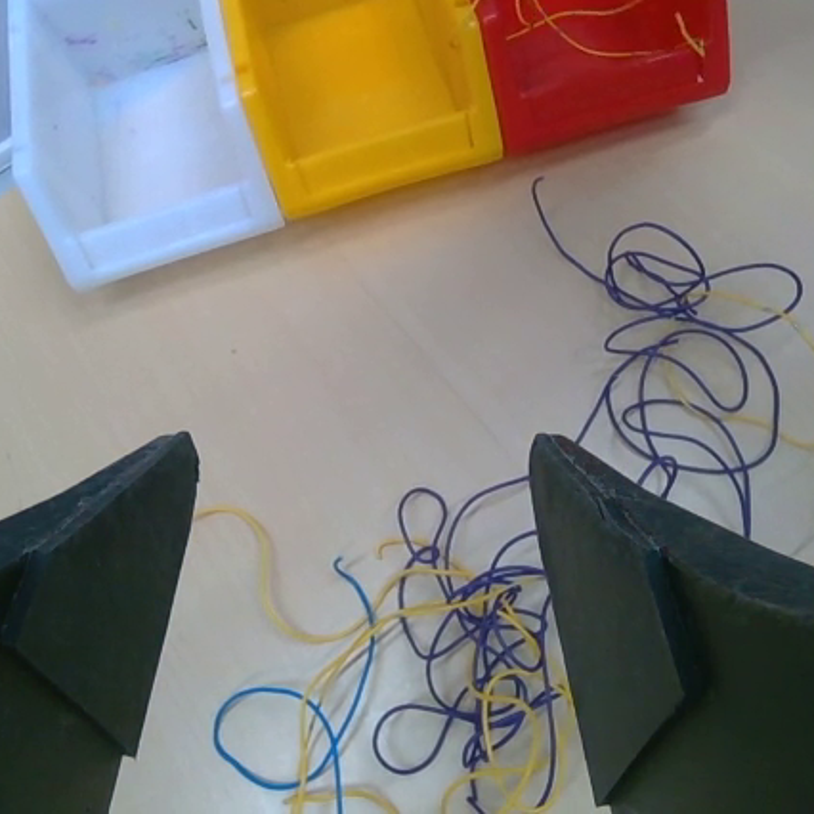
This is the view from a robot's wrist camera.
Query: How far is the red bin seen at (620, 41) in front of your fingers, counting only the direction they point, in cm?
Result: 33.9 centimeters
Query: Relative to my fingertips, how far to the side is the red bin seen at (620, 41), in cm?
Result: right by 14.2 centimeters
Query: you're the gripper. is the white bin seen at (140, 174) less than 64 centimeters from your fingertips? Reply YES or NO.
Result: YES
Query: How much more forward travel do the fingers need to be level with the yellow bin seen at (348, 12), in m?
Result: 0.399 meters
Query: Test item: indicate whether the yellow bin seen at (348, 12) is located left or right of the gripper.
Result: left
